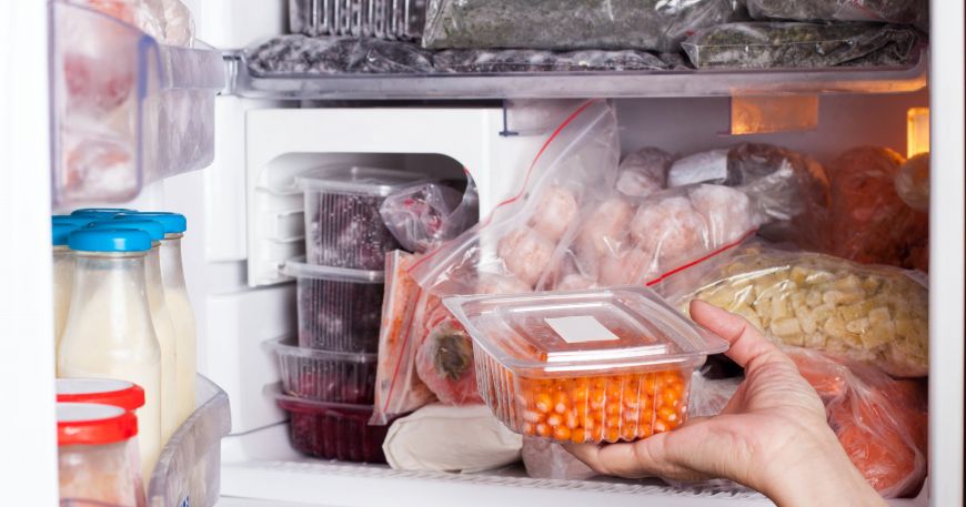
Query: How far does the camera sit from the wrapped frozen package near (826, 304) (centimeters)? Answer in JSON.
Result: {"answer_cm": 115.5}
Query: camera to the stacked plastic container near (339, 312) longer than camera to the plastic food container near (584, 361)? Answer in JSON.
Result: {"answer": true}
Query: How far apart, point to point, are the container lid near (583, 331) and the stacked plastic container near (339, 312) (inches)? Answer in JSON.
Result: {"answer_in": 13.5}
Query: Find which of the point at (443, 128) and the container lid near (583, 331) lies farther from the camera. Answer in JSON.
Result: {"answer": "point at (443, 128)"}
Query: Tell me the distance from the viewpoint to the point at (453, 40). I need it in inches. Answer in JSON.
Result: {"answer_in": 47.3}
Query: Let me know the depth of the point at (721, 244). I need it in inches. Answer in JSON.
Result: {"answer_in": 48.4}
